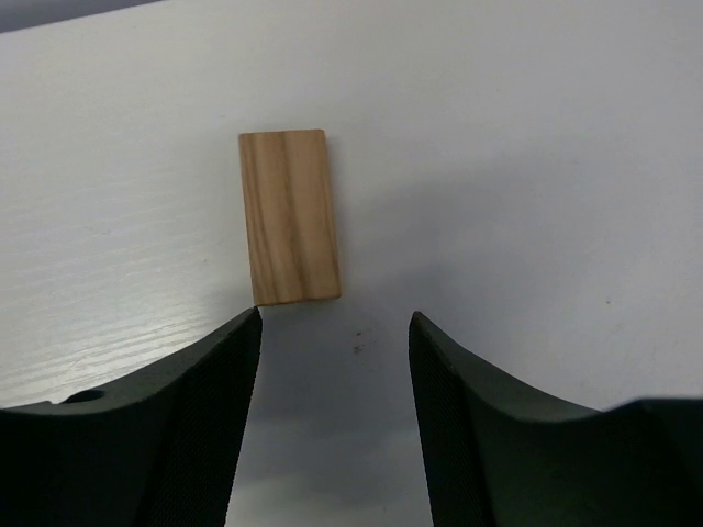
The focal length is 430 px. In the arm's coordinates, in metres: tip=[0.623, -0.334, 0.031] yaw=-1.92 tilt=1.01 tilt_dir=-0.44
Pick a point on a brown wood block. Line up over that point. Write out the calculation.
Brown wood block: at (291, 233)
Where the gripper would land: (330, 317)
Gap right in the image ≈ -0.015 m
Gap up in the image ≈ 0.030 m
Image right, in the arm's axes = (cos(yaw), sin(yaw)) = (cos(-1.92), sin(-1.92)) = (-0.342, -0.940)
Image up, in the arm's axes = (-sin(yaw), cos(yaw)) = (0.940, -0.342)
Move = gap right · image right + gap up · image up = -0.015 · (-0.342, -0.940) + 0.030 · (0.940, -0.342) = (0.033, 0.004) m
New position = tip + move = (0.623, -0.334) + (0.033, 0.004) = (0.656, -0.330) m
Distance to move = √(0.033² + 0.004²) = 0.033 m
Lined up to begin with (within 0.02 m)? 0.033 ≥ 0.02, so no
